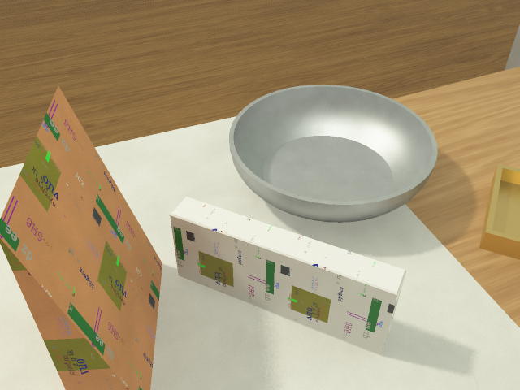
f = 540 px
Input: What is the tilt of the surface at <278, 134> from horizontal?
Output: about 38 degrees
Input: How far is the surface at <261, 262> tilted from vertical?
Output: about 0 degrees
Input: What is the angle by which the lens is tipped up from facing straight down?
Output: about 49 degrees
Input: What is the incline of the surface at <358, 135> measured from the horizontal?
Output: about 35 degrees
